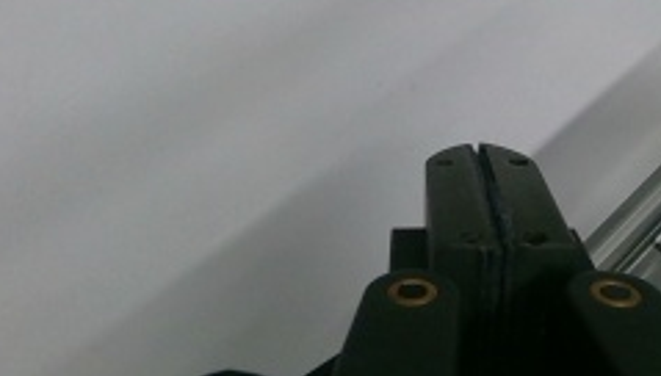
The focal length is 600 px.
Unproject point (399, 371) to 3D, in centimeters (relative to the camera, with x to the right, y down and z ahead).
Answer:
(0.7, 1.8, 6.0)

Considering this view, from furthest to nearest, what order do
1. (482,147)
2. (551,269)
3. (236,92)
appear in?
(236,92), (482,147), (551,269)

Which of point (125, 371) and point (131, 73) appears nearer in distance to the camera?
point (125, 371)

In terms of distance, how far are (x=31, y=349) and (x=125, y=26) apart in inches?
3.37

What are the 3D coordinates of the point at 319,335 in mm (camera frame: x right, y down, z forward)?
(-2, 35, 145)

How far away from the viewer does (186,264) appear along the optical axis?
5.99 inches

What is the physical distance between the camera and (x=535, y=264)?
7.8cm

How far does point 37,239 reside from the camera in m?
0.16

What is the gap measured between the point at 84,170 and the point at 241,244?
4.5cm

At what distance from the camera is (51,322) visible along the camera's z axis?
0.15m

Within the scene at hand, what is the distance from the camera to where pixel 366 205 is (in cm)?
15.4

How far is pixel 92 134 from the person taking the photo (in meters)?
0.16

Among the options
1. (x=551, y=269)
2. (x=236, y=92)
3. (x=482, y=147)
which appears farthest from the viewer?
(x=236, y=92)

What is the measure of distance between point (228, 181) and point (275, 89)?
2.8 centimetres

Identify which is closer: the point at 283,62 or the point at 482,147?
the point at 482,147

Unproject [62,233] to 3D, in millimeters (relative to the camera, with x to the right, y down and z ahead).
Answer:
(-63, 11, 156)

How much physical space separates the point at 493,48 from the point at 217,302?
0.10 m

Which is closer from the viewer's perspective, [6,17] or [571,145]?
[571,145]

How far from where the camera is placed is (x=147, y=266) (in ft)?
0.50

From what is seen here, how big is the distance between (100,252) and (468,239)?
0.339ft

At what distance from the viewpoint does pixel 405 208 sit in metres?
0.15

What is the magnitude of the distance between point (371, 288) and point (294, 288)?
76 millimetres

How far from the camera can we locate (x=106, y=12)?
17.5 cm
